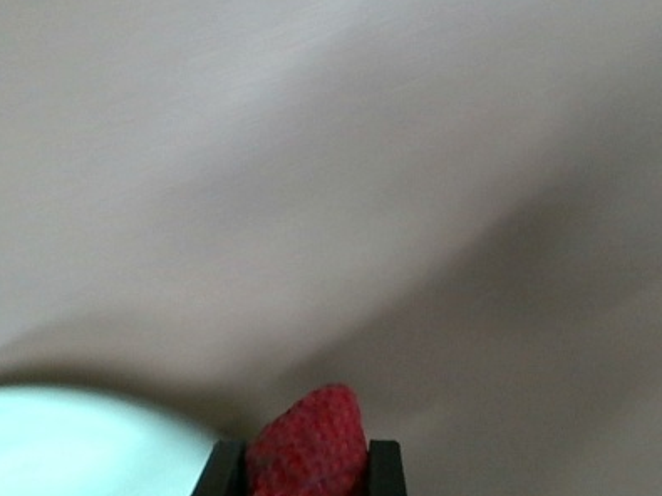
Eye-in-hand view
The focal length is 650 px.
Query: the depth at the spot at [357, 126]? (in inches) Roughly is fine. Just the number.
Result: 8
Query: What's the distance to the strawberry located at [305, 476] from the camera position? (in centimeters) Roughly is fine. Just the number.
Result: 14
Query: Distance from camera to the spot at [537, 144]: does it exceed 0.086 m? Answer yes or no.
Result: yes
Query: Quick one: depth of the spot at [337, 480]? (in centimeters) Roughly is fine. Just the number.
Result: 14
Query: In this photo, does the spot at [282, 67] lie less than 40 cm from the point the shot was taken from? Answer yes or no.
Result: yes
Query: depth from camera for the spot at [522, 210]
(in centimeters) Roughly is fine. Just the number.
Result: 19
